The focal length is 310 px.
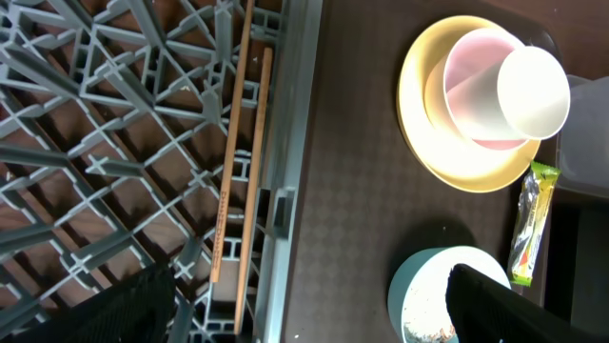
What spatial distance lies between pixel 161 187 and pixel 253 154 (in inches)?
3.23

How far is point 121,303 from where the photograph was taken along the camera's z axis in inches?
2.86

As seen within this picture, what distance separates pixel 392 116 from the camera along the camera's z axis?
315mm

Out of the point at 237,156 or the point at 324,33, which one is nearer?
the point at 237,156

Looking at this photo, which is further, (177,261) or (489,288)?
(177,261)

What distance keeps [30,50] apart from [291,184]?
0.210 metres

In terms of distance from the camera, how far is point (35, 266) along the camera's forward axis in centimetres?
23.4

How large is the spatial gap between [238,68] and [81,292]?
0.219 m

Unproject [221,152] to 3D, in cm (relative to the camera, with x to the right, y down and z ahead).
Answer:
(-7.5, -1.7, 27.0)

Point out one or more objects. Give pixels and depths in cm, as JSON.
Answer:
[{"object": "pink bowl", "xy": [466, 87], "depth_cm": 28.1}]

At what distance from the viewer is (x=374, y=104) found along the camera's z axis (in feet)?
1.017

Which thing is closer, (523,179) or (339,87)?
(339,87)

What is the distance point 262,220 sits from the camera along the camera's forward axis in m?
0.260

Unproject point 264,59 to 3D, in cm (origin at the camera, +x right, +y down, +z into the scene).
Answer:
(-3.9, -10.0, 27.3)

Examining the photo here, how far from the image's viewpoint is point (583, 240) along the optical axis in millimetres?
321

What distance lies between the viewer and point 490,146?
293mm

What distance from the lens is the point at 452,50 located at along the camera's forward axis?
288 millimetres

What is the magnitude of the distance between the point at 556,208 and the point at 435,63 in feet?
0.706
